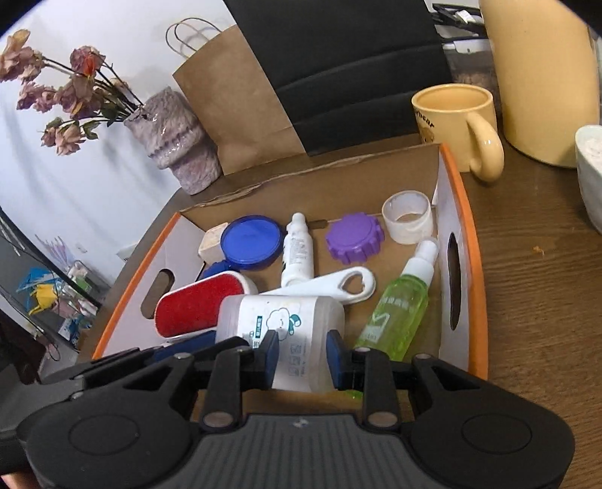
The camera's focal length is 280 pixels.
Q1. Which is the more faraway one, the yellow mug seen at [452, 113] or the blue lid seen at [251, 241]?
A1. The blue lid.

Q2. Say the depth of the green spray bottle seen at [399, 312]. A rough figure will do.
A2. About 17 centimeters.

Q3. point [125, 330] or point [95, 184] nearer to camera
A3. Point [125, 330].

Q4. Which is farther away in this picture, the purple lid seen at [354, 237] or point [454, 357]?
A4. The purple lid seen at [354, 237].

